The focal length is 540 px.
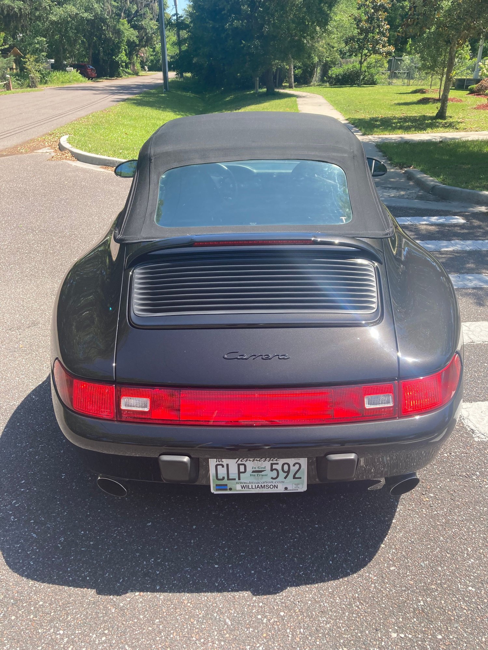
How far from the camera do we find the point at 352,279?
95.3 inches

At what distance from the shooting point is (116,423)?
2139 millimetres

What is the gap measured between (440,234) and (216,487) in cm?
586

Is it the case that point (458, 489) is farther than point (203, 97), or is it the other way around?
point (203, 97)

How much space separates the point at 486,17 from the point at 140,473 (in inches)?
530

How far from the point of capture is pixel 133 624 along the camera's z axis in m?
2.06

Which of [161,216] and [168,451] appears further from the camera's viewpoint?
[161,216]

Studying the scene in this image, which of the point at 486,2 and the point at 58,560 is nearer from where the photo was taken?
the point at 58,560

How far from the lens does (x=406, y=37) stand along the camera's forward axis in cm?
1516

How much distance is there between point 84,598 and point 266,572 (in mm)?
747

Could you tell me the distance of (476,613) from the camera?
2082 millimetres

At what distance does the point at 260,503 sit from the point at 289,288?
1113 millimetres

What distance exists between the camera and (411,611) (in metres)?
2.10

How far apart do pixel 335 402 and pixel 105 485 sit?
42.6 inches

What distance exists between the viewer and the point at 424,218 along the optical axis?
782cm

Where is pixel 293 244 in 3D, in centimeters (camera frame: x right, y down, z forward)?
(23, -38, 253)

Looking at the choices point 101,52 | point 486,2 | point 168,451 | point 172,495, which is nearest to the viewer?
point 168,451

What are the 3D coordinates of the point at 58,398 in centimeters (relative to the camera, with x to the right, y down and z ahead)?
(-82, 32, 237)

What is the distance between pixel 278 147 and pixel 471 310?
8.76 feet

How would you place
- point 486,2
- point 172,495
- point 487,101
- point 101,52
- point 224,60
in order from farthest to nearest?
point 101,52 → point 224,60 → point 487,101 → point 486,2 → point 172,495

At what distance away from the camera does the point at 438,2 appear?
12391 millimetres

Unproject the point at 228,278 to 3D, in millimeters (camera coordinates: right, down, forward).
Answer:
(-70, -206, 2396)

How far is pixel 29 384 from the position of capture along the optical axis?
146 inches
